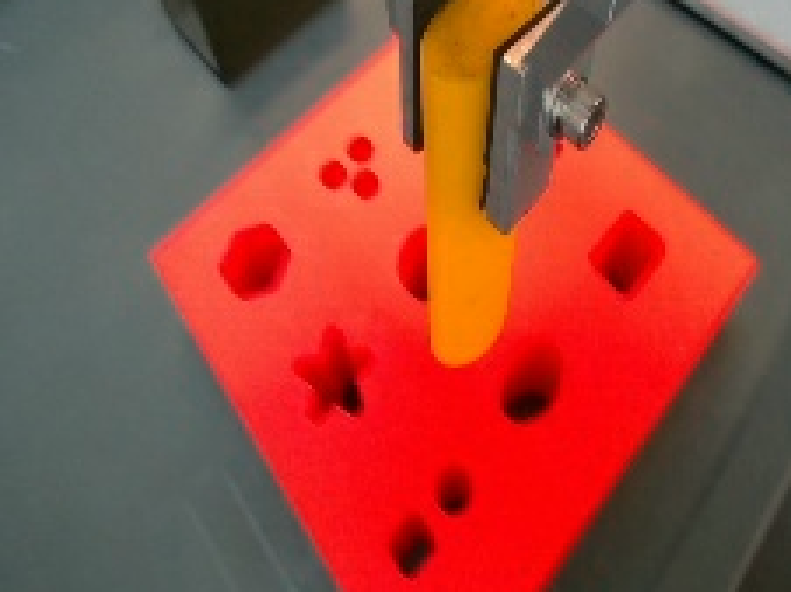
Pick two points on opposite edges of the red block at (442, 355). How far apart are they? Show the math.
True span ~ 22.9 cm
Opposite edges: (239, 176), (604, 498)
Apparent span = sqrt((604 - 239)**2 + (498 - 176)**2) = 487 px
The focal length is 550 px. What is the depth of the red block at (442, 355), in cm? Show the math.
Depth = focal length * true span / apparent span = 550 * 22.9 / 487 = 25.9 cm
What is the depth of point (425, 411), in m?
0.252
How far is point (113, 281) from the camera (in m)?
0.349
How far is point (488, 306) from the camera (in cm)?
17.4
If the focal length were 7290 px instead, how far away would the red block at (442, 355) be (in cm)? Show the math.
Depth = focal length * true span / apparent span = 7290 * 22.9 / 487 = 342.8 cm
